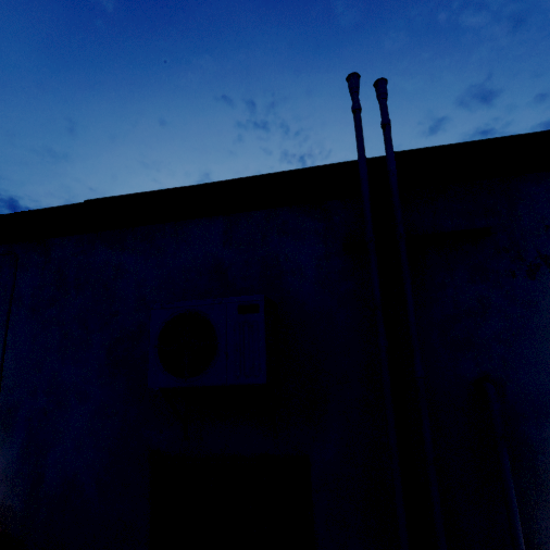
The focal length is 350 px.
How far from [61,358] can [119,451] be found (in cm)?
91

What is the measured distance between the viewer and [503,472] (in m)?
1.90

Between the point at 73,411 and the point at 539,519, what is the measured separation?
3.21 m

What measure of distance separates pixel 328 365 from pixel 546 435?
133 centimetres

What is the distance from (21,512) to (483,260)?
3.84 metres

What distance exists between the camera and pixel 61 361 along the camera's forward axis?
2.90 meters

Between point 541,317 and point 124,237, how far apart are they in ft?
10.4

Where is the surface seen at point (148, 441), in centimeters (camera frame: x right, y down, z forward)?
(-92, 122, 257)

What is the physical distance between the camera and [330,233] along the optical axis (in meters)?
2.60

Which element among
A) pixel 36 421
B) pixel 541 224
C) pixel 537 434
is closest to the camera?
pixel 537 434

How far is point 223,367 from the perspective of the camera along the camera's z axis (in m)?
2.12

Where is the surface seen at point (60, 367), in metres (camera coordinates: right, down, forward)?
(-1.74, 0.75, 2.88)

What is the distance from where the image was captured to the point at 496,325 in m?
2.19

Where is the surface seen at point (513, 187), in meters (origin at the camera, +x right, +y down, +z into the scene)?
(1.65, -0.61, 2.35)

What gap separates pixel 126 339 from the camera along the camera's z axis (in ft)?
9.18

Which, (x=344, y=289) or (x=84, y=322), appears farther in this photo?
(x=84, y=322)

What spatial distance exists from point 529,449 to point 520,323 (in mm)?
746

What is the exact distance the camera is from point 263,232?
273 cm

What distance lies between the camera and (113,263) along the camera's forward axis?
118 inches

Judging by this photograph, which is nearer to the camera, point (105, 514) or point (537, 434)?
point (537, 434)

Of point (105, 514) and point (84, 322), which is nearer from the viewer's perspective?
point (105, 514)

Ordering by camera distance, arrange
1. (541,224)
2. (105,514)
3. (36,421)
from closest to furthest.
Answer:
(541,224) → (105,514) → (36,421)

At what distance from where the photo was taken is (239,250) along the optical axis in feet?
9.00
